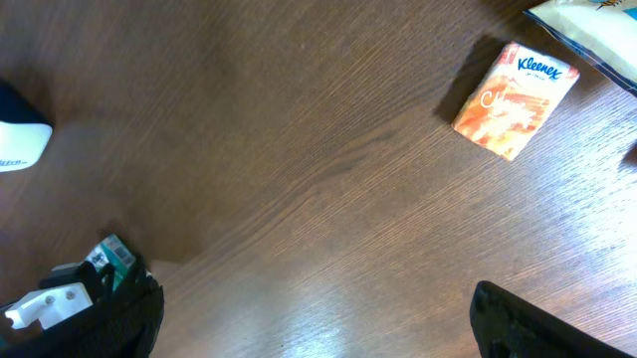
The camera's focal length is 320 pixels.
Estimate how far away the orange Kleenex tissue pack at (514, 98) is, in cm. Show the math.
True size ≈ 5.4 cm
Opposite edges: (484, 77), (545, 120)
Apparent size = √((545 - 484)² + (120 - 77)²) = 75 px
Distance from the camera = focal length · true size / apparent size = 320 · 5.4 / 75 = 23.0 cm
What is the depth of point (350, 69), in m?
0.29
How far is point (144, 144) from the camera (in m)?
0.38
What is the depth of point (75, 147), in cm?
41.0
